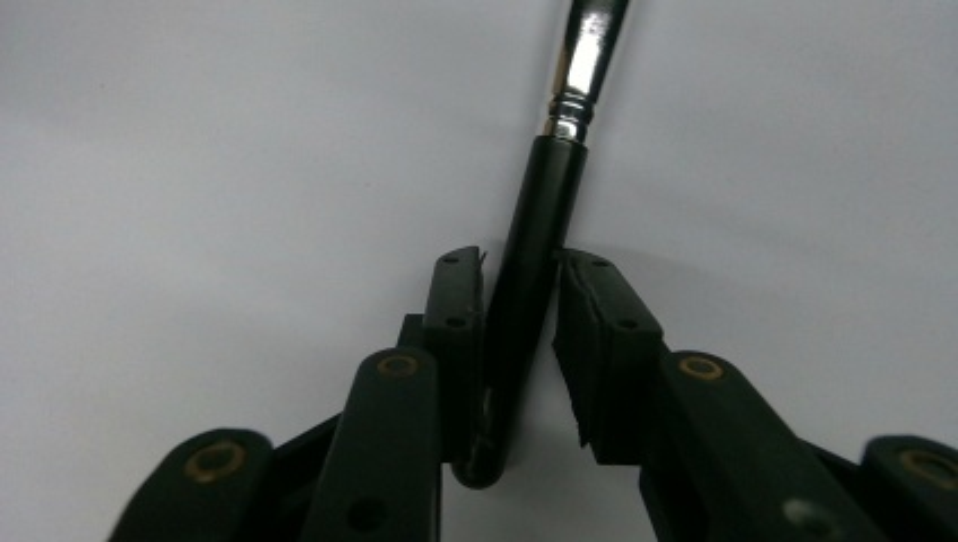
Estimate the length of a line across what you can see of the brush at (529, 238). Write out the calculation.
True size: about 1.0 cm
Edge pixels: (508, 233), (561, 247)
Size in the image = sqrt((561 - 508)^2 + (247 - 233)^2) = 55 px
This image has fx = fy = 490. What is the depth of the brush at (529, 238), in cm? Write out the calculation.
Distance = focal length * true size / size in the image = 490 * 1.0 / 55 = 8.9 cm
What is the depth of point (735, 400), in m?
0.060
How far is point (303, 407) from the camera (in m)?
0.112
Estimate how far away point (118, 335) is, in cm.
11.5
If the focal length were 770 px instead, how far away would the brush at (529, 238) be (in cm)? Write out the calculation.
Distance = focal length * true size / size in the image = 770 * 1.0 / 55 = 14.0 cm
